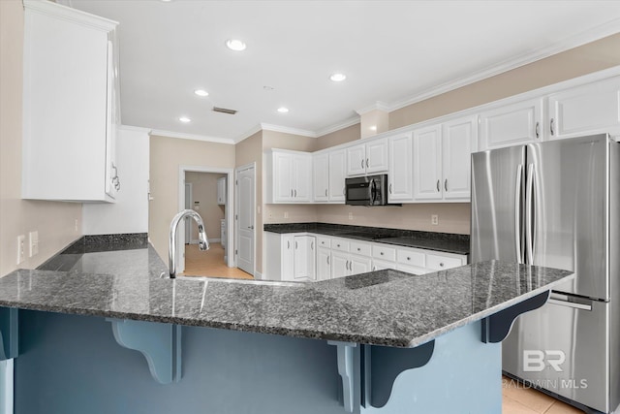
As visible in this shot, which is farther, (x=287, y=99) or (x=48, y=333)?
(x=287, y=99)

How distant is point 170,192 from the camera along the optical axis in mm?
5527

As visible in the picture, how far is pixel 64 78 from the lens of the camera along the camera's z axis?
1420mm

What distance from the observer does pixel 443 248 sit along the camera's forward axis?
2830 mm

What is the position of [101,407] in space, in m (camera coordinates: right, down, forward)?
(-0.68, 0.65, 0.97)

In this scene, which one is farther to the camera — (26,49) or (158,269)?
(158,269)

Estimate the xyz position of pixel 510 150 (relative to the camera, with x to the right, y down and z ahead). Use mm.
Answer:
(1517, -426, 2246)

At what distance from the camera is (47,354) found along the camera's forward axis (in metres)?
1.01

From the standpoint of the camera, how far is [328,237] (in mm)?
4348

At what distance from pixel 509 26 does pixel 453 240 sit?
2.05m

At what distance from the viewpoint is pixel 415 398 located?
931 mm

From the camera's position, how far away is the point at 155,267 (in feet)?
6.69

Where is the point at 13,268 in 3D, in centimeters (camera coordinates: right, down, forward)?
(-118, 24, 117)

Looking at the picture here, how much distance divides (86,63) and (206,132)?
13.7 ft

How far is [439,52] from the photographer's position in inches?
107

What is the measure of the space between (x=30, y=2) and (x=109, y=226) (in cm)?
237

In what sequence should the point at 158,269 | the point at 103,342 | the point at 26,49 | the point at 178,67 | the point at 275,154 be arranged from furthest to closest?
the point at 275,154 > the point at 178,67 > the point at 158,269 > the point at 26,49 > the point at 103,342

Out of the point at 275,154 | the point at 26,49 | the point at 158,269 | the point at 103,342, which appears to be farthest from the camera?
the point at 275,154

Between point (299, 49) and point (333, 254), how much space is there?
2650 mm

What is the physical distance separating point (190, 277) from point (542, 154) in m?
2.37

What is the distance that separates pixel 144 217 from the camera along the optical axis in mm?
3334

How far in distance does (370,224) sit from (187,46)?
3.26 meters

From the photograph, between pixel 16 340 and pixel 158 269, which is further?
pixel 158 269
